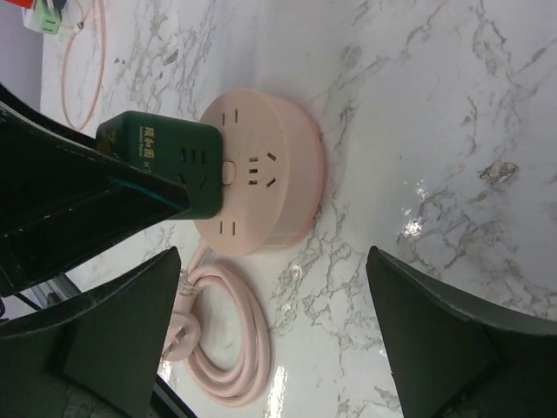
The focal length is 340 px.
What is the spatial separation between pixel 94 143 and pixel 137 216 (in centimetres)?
7.2

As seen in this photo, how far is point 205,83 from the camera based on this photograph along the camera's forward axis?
27.2 centimetres

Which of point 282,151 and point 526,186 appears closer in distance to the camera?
point 526,186

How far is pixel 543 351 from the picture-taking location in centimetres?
5.1

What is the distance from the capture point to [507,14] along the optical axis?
0.134m

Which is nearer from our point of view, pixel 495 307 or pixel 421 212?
pixel 495 307

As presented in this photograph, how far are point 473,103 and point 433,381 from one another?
11.4 centimetres

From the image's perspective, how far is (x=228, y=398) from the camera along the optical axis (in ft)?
0.842

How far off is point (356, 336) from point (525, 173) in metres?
0.110

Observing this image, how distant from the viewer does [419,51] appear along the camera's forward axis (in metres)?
0.158

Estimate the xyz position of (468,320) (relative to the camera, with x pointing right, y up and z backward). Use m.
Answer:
(0.041, -0.024, -0.073)

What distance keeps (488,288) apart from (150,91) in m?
0.325

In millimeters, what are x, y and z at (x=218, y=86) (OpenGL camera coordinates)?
(-46, 95, -261)

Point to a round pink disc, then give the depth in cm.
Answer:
[261,175], 18.7 cm

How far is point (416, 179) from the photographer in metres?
0.159

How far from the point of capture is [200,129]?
0.201 m

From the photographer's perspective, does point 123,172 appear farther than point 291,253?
No

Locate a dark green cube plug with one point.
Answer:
(166, 165)

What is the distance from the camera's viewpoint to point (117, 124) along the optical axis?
0.177 metres
